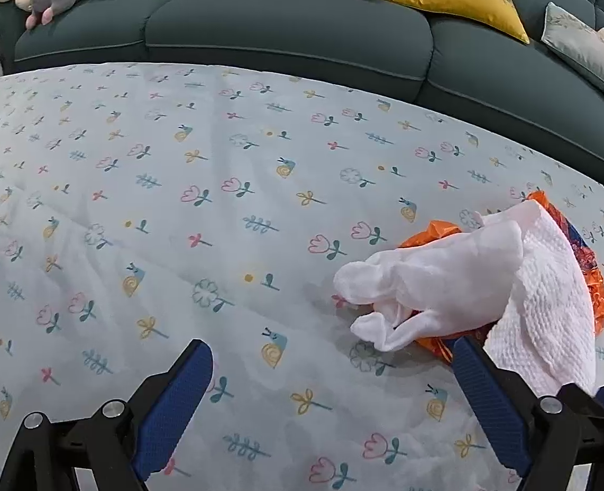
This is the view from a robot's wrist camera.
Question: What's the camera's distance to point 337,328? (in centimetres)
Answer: roughly 17.9 centimetres

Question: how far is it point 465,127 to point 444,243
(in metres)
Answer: roughly 0.210 metres

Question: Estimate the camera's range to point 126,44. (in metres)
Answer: roughly 0.643 metres

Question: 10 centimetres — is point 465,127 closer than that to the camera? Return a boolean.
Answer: false

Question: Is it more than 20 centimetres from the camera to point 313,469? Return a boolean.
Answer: false

